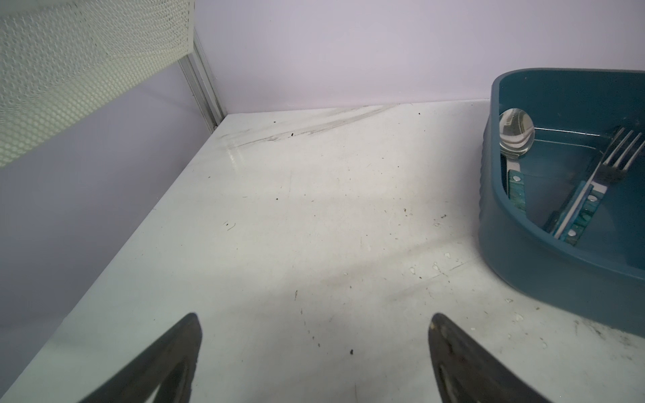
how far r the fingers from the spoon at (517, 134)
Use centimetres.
29.4
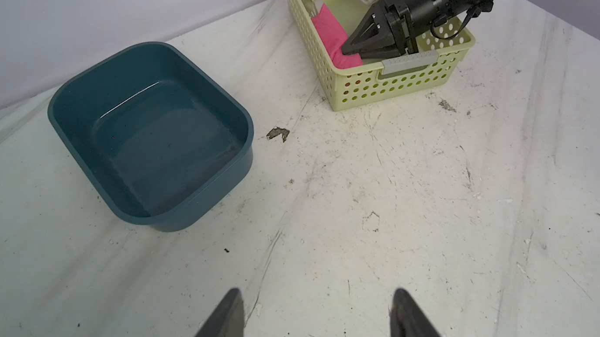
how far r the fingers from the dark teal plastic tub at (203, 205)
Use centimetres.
26.1
